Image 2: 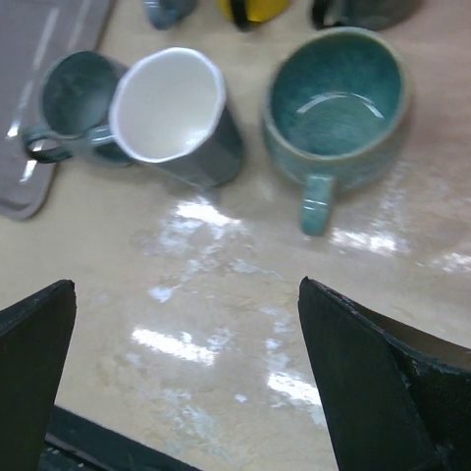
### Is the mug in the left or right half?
right

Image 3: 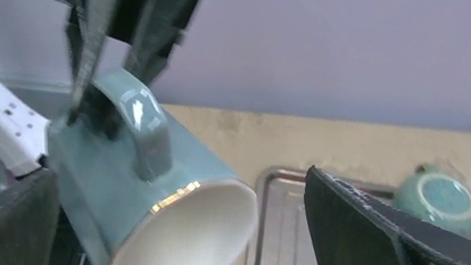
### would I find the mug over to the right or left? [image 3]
left

